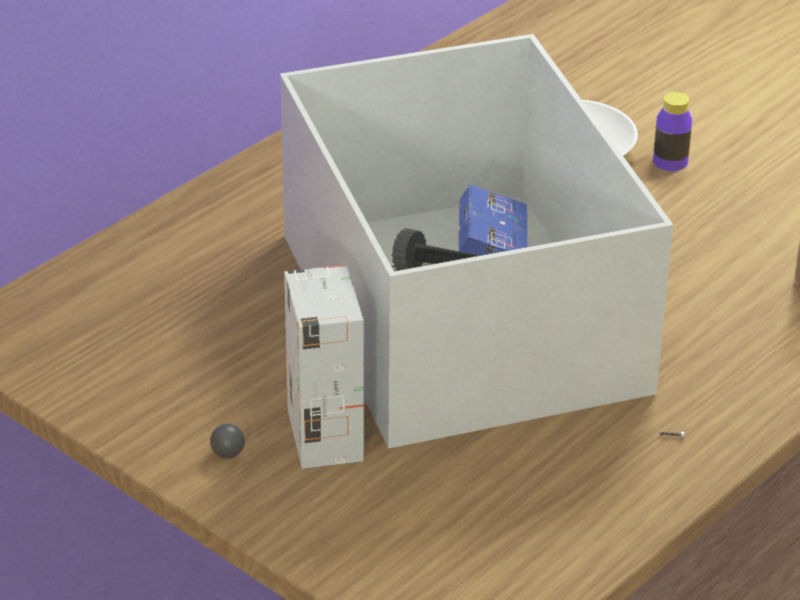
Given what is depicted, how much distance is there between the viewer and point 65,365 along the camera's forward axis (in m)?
2.437

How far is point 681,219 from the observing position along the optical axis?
267.2 centimetres

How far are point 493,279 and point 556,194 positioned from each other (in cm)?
36.5

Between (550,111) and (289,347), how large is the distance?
46.2 centimetres

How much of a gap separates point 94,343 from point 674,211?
71.2 centimetres

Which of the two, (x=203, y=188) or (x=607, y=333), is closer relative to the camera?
(x=607, y=333)

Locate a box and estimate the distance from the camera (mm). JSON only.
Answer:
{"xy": [491, 222], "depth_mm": 2503}

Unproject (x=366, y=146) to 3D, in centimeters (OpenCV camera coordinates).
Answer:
(-3.8, -17.6, 259.2)

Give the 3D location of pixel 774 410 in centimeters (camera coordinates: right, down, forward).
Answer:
(39.6, 11.7, 238.8)

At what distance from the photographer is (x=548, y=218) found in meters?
2.627

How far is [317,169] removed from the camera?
2415 millimetres

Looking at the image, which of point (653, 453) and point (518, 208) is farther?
point (518, 208)

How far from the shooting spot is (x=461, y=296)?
2.244 metres

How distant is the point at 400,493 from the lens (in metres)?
2.276

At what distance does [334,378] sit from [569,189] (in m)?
0.441

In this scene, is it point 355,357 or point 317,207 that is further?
point 317,207

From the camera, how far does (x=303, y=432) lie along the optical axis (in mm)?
2276

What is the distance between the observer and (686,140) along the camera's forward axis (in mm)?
2736

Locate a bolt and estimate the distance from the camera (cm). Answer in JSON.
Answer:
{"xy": [419, 253], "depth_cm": 245.9}
